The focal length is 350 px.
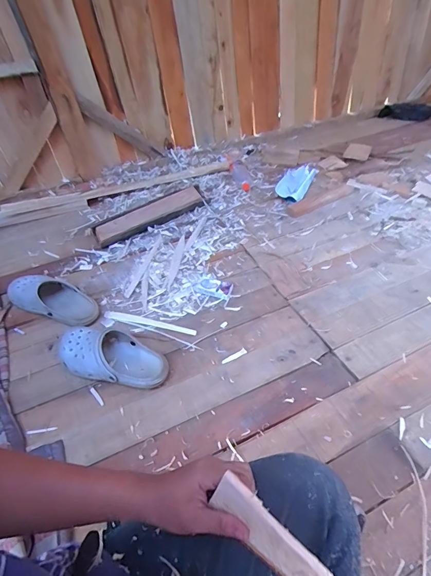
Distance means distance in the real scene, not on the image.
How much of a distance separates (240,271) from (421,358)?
51.3 centimetres

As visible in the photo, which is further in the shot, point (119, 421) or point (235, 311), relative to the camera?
point (235, 311)

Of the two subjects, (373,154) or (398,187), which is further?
(373,154)

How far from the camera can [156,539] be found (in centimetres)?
40.6

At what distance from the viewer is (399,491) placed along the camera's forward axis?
61.3cm

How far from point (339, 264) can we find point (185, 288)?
1.514 ft

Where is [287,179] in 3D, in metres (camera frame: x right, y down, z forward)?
(0.281, -0.423, 1.372)

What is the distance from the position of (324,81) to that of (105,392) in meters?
1.653

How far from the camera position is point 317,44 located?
1.524 metres

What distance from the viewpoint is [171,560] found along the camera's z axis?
38.1 cm

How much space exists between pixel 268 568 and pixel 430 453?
467 millimetres

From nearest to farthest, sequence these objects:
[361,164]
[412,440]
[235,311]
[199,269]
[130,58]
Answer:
[412,440]
[235,311]
[199,269]
[130,58]
[361,164]

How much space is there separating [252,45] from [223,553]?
5.315ft

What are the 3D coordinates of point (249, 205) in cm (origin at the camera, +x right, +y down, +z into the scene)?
(12.5, -30.1, 128.8)

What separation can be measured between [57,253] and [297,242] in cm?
78.3

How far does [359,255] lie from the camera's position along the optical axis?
1.079 m

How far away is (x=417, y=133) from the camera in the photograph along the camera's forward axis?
5.385 feet

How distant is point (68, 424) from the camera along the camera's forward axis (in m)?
0.735

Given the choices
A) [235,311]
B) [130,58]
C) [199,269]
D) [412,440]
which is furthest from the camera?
[130,58]

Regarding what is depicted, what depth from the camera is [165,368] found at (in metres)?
0.805

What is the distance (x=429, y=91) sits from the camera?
6.244 ft

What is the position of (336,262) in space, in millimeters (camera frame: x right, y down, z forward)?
(362, -76, 1055)

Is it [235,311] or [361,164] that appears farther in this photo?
[361,164]
